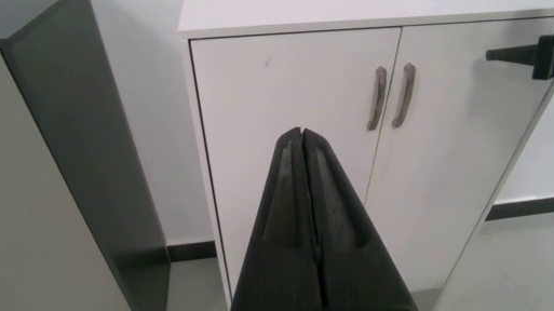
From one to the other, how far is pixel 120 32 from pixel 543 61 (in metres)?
0.643

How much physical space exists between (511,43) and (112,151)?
0.668m

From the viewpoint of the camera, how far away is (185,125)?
775 millimetres

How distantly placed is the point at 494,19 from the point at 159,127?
63.8 centimetres

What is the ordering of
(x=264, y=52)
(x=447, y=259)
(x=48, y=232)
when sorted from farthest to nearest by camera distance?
(x=447, y=259) → (x=48, y=232) → (x=264, y=52)

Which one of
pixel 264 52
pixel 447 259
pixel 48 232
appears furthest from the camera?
pixel 447 259

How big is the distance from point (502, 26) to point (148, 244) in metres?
0.808

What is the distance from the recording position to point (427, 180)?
60.6 cm

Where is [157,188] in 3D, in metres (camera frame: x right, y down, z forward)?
(-0.300, 0.083, 0.875)

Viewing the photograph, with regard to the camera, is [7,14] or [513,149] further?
[513,149]

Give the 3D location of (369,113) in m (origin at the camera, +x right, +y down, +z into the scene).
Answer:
(0.131, -0.059, 0.496)

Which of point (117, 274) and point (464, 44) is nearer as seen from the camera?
point (464, 44)

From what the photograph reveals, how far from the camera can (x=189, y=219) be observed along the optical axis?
0.960 meters

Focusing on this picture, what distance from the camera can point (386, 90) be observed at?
1.572ft

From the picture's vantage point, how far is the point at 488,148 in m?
0.582

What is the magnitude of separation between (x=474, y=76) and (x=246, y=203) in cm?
38.4

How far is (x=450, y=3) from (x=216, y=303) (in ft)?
2.832

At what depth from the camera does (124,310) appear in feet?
2.277

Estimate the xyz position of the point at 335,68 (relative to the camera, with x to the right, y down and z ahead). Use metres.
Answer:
(0.074, -0.111, 0.447)

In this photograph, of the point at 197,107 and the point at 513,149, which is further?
the point at 513,149

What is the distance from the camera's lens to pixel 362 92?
1.555 ft

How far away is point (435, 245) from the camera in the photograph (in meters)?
0.740

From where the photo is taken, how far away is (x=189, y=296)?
0.956 m
